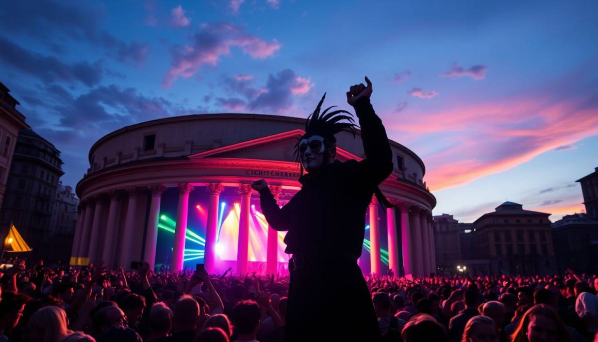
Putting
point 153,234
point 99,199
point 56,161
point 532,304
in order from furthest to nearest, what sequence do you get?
point 56,161 > point 99,199 > point 153,234 > point 532,304

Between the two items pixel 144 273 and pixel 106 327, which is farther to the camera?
pixel 144 273

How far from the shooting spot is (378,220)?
119ft

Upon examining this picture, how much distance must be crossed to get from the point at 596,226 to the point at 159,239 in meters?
82.8

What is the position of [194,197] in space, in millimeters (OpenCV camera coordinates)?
(-9640, 2463, 34594)

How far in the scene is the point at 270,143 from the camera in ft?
104

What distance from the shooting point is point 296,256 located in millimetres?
2961

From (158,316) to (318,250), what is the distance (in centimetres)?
259

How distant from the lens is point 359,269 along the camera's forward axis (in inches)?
111

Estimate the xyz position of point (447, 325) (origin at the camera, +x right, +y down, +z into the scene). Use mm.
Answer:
(2857, 2970, 7230)

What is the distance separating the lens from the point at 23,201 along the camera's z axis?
198 feet

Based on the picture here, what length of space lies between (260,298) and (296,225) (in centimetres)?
368

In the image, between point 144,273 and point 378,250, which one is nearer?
point 144,273

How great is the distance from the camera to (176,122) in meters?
37.1

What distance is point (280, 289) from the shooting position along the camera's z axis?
929 centimetres

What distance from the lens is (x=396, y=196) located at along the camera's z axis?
3650 cm

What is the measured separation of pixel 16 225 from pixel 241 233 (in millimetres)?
49632

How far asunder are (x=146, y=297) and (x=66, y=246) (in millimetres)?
75470

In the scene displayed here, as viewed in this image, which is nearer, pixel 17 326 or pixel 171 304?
pixel 17 326

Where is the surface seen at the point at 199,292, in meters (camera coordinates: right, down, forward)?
(-2.06, 2.52, 7.80)

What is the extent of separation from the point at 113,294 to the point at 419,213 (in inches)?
1494

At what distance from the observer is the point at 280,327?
500cm

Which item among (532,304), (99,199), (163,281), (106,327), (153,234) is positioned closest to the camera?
(106,327)
